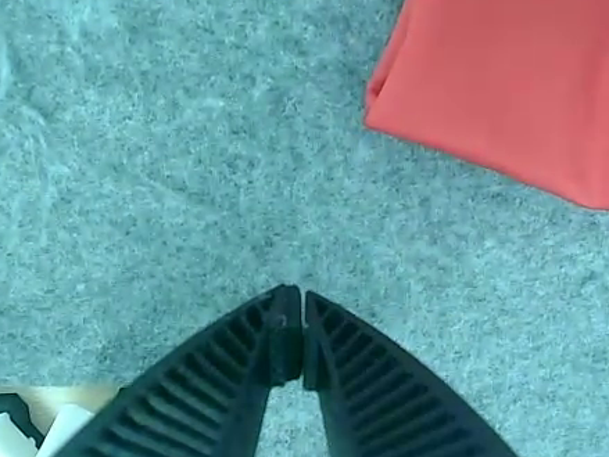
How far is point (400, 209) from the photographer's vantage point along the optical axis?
244 millimetres

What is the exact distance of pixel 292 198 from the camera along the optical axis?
24.2 centimetres

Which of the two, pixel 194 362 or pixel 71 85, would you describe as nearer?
pixel 194 362

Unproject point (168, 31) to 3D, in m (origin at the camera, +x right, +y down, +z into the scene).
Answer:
(-0.048, -0.069, 0.220)

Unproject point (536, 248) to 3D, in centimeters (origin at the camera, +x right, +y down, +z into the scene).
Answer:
(9.4, 0.8, 25.3)

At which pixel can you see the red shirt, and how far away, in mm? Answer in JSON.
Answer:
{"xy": [597, 38], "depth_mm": 199}

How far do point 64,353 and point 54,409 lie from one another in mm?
27

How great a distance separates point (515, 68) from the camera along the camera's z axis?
202 mm

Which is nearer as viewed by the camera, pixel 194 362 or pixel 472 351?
pixel 194 362

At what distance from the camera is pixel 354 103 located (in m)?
0.229

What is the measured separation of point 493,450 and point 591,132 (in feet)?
0.499

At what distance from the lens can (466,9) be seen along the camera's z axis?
0.196 m

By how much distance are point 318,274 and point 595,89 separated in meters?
0.122

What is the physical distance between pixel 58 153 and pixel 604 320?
0.229m

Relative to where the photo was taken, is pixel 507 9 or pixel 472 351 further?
pixel 472 351

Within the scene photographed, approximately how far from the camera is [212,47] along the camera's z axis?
0.730 feet

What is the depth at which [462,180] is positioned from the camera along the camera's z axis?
24.1cm

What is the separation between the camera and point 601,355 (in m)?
0.271
